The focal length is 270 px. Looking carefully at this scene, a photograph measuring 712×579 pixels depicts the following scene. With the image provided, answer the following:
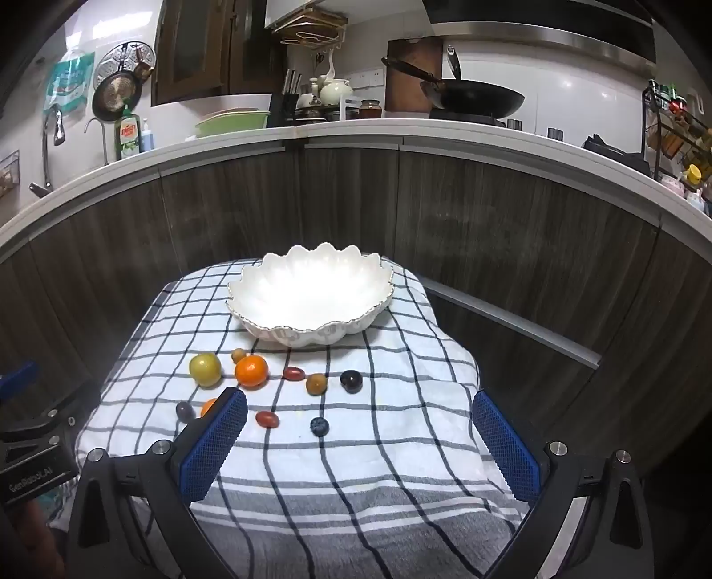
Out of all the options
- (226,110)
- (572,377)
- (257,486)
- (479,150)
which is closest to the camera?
(257,486)

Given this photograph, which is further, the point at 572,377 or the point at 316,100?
the point at 316,100

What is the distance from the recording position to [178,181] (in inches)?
21.04

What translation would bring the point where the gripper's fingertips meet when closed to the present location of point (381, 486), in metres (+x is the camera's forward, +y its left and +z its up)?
(0.093, -0.020, -0.136)

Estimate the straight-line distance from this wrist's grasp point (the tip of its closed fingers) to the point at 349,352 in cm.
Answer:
27.4

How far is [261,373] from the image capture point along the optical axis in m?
0.33

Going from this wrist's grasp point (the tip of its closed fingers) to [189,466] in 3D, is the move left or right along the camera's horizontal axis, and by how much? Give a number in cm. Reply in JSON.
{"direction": "left", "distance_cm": 5.0}

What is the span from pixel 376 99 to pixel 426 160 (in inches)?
32.91

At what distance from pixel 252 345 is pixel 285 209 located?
1.892 feet

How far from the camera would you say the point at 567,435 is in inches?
21.08

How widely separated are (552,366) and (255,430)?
0.63 meters

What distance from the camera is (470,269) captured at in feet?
1.93

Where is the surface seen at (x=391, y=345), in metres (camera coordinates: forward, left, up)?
(0.407, -0.049, -0.059)

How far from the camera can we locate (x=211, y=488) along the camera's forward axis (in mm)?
211

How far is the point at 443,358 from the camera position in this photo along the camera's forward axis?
0.38m

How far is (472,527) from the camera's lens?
16.8 cm

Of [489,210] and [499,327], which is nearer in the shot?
[489,210]

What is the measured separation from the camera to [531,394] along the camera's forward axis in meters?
0.59

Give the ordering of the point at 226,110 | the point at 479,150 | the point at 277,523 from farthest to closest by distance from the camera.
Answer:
1. the point at 226,110
2. the point at 479,150
3. the point at 277,523

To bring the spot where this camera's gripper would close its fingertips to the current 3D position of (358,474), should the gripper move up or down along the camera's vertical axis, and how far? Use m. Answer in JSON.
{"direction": "down", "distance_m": 0.134}

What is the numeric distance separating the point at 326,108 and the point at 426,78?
0.71 meters

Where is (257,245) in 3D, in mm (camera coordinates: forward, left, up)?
(818, 323, 194)

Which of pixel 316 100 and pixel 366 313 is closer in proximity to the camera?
pixel 366 313

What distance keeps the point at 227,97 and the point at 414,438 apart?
4.767 ft

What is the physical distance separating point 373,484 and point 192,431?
0.22 m

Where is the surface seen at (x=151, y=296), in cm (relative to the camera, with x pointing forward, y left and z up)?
(58.9, 56.3, 2.6)

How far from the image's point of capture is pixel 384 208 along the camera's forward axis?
66.9 centimetres
